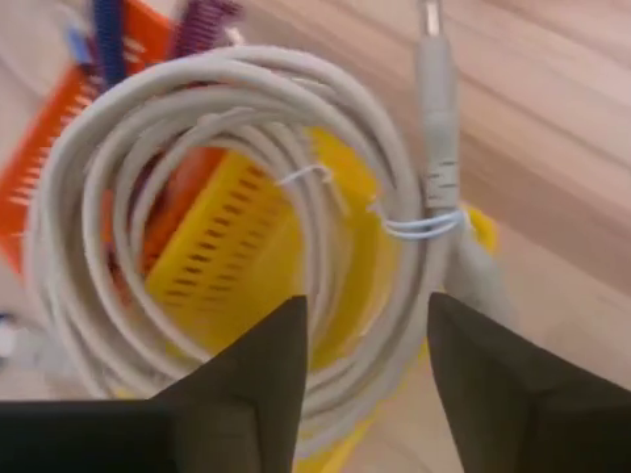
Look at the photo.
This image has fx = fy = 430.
* **camera range to the surface at column 347, row 158:** 18.4cm
* **shallower of the surface at column 267, row 281 and the surface at column 423, row 225:** the surface at column 423, row 225
* **farther item, the surface at column 164, row 252 vs the surface at column 207, row 314:** the surface at column 207, row 314
* **range to the surface at column 590, row 176:** 18.5cm
* **distance from camera to the surface at column 414, row 192:** 12.0cm
